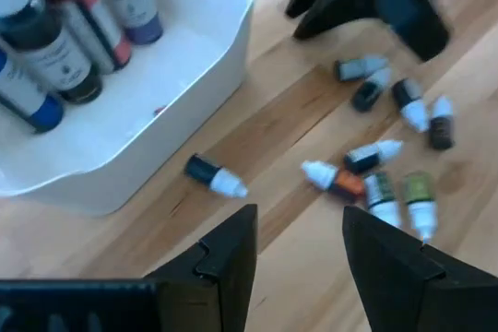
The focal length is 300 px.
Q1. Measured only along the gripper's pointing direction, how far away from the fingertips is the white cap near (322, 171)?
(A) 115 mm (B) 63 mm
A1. A

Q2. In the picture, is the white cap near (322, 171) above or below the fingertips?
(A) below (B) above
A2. B

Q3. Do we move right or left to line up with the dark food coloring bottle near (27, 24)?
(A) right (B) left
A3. B

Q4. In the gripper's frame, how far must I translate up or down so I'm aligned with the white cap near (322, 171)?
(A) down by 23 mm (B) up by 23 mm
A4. A

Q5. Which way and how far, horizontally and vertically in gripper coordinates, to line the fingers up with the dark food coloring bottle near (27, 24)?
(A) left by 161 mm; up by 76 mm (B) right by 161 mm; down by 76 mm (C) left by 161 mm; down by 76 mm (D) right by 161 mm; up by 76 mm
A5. A

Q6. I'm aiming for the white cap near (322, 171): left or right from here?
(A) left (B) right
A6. B

